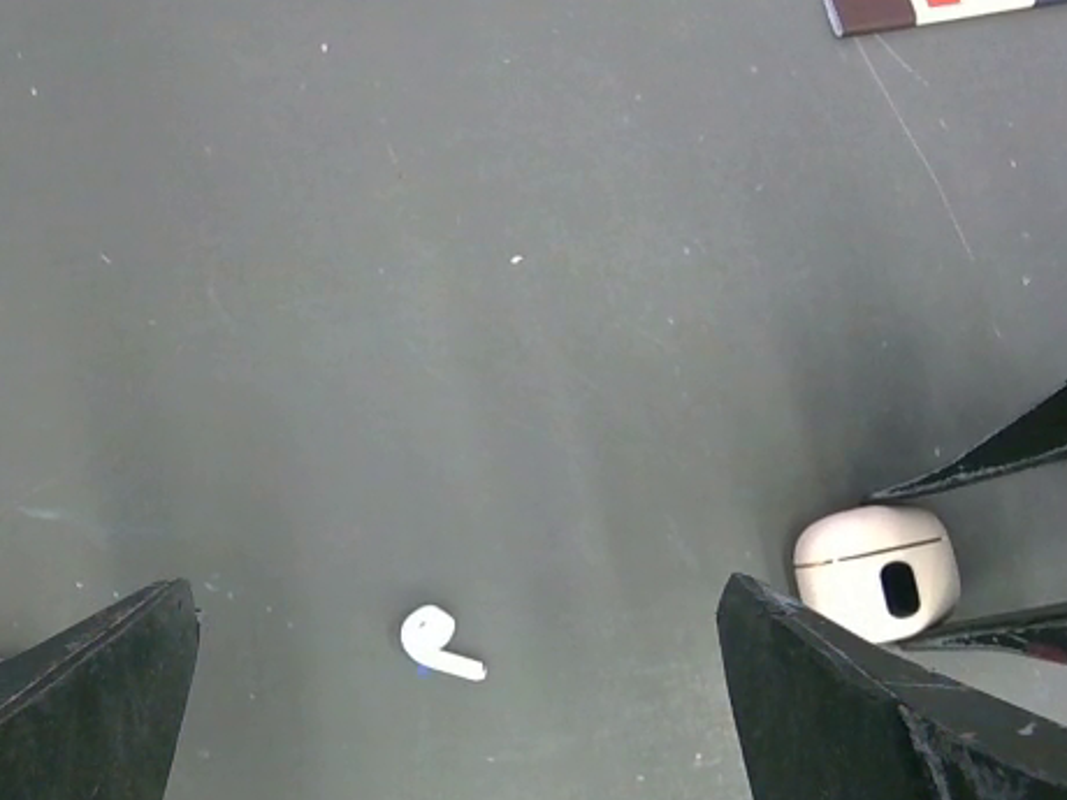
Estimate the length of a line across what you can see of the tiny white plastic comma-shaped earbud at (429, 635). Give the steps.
Real size: about 2.7 cm
Edge pixels: (413, 611), (458, 679)
Apparent size = sqrt((458 - 413)^2 + (679 - 611)^2) = 82 px
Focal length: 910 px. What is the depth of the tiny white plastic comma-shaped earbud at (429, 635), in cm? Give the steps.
Distance = focal length * real size / apparent size = 910 * 2.7 / 82 = 30.0 cm
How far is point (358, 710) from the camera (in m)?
0.300
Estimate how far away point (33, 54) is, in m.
0.323
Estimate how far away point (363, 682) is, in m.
0.301
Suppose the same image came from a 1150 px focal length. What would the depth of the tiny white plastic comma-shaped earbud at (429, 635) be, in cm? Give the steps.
Distance = focal length * real size / apparent size = 1150 * 2.7 / 82 = 37.9 cm
